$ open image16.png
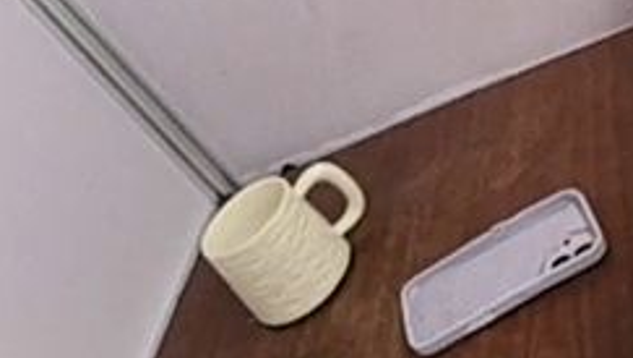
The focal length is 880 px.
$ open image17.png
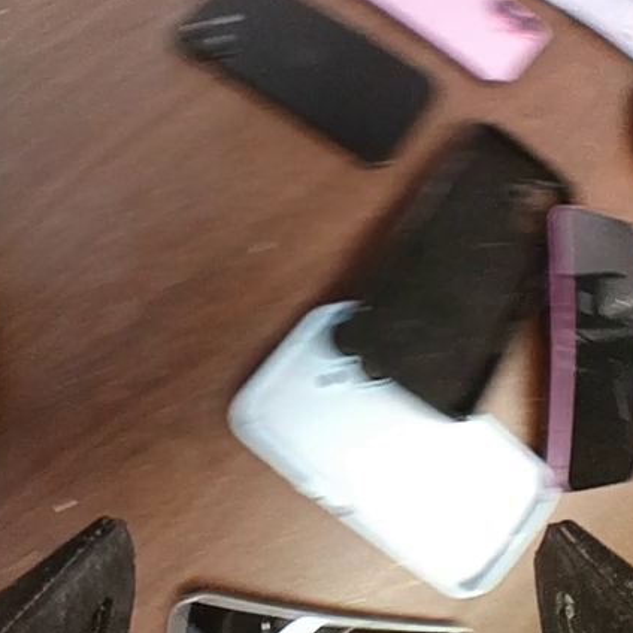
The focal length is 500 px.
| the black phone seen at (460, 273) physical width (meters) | 0.09 |
